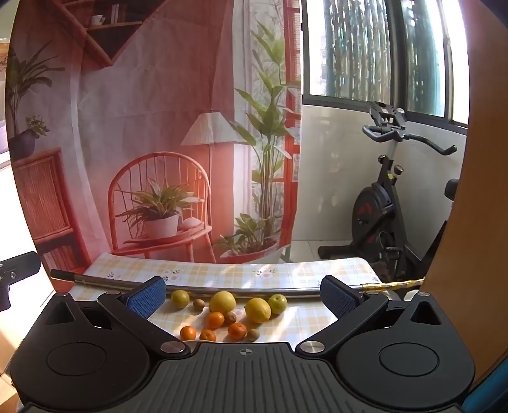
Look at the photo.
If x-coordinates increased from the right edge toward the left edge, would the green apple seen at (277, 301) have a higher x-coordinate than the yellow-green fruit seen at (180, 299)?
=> no
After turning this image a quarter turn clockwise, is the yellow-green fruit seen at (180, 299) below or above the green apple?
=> above
